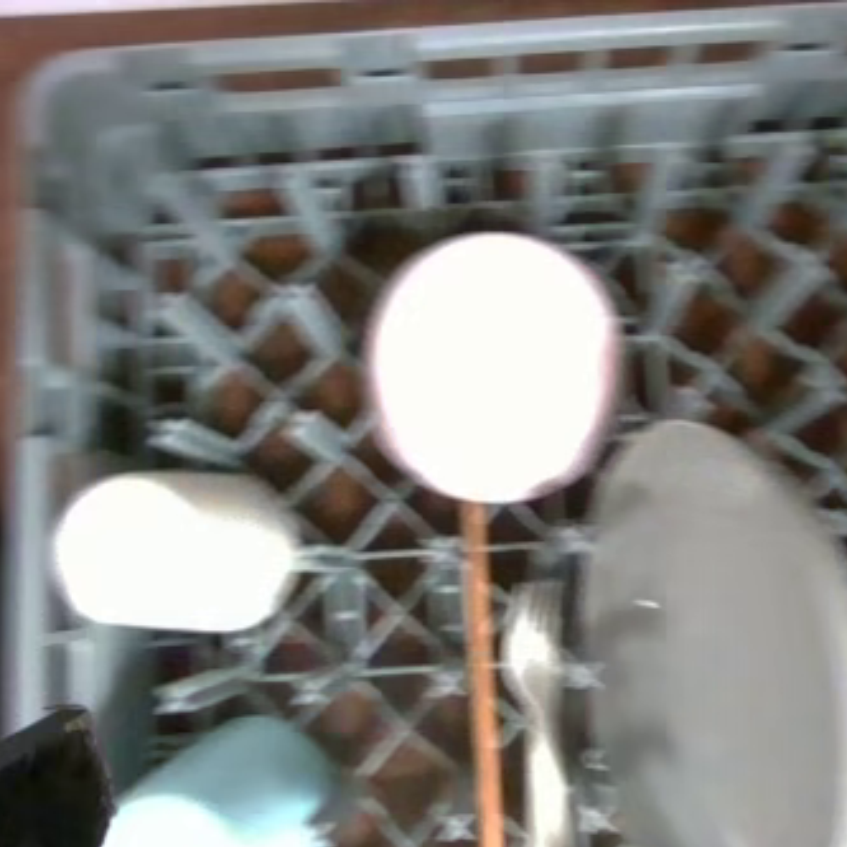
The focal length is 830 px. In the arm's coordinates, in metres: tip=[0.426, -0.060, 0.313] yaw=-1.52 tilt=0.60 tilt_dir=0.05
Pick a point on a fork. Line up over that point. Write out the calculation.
Fork: at (535, 672)
Spot straight below the gripper: (497, 635)
Gap right in the picture ≈ 0.018 m
Gap up in the picture ≈ -0.017 m
Picture right, in the arm's axes = (cos(yaw), sin(yaw)) = (cos(-1.52), sin(-1.52)) = (0.051, -0.999)
Picture up, in the arm's axes = (-sin(yaw), cos(yaw)) = (0.999, 0.051)
Move = gap right · picture right + gap up · picture up = 0.018 · (0.051, -0.999) + (-0.017) · (0.999, 0.051) = (-0.016, -0.019) m
Target = tip + move = (0.426, -0.060) + (-0.016, -0.019) = (0.410, -0.079) m
Length of the move = √((-0.016)² + (-0.019)²) = 0.025 m
Lined up before the move (within 0.02 m)? 0.025 ≥ 0.02, so no
